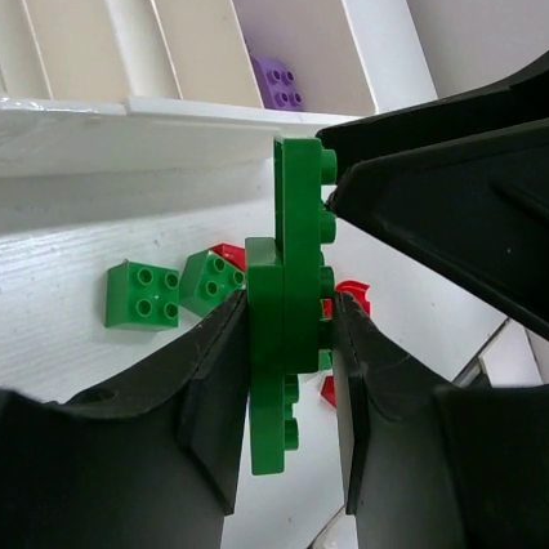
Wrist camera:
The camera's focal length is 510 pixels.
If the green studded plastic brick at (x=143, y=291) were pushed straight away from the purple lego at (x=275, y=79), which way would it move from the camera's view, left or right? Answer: left
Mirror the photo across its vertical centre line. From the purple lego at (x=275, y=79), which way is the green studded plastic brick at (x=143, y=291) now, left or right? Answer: right
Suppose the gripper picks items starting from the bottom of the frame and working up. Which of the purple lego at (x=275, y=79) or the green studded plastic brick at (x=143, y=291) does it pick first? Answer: the green studded plastic brick
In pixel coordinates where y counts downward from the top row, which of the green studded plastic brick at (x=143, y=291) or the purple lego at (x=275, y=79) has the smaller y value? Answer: the purple lego
